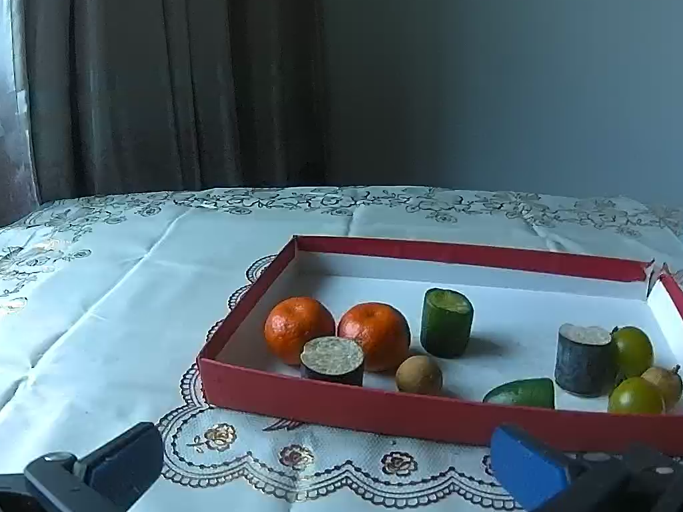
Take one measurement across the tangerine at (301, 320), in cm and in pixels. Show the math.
Actual size: about 4.1 cm
Edges: (270, 349), (321, 304)
Size in the image = sqrt((321 - 270)^2 + (349 - 304)^2) = 68 px
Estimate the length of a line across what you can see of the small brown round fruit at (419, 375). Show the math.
Actual size: about 2.6 cm
Edges: (395, 375), (441, 375)
Size in the image = 441 - 395 = 46 px
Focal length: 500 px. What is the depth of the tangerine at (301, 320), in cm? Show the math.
Distance from the camera = focal length * actual size / size in the image = 500 * 4.1 / 68 = 30.1 cm
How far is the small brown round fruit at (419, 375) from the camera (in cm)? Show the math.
Distance from the camera = focal length * actual size / size in the image = 500 * 2.6 / 46 = 28.3 cm
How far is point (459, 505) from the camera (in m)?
0.212
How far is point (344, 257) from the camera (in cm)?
41.0
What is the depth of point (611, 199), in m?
0.631
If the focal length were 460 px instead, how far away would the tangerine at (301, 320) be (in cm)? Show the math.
Distance from the camera = focal length * actual size / size in the image = 460 * 4.1 / 68 = 27.7 cm
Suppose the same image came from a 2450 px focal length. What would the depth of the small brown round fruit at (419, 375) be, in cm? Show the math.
Distance from the camera = focal length * actual size / size in the image = 2450 * 2.6 / 46 = 138.5 cm
